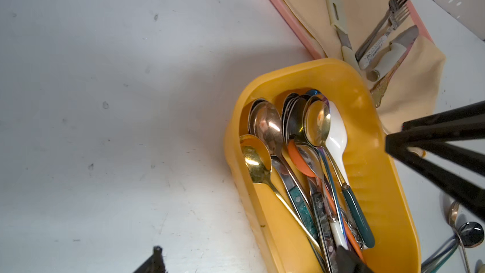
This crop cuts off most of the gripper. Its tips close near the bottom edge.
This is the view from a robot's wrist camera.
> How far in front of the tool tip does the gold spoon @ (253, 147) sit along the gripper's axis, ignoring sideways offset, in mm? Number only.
98
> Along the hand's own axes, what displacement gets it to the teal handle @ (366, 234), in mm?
right 144, down 108 and forward 107
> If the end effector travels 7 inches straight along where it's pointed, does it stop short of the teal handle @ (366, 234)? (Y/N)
N
